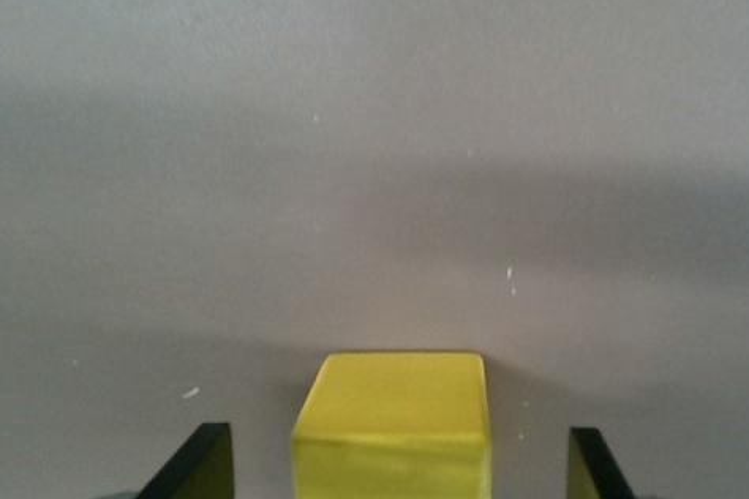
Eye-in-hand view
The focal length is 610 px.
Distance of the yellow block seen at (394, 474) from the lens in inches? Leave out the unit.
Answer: 6
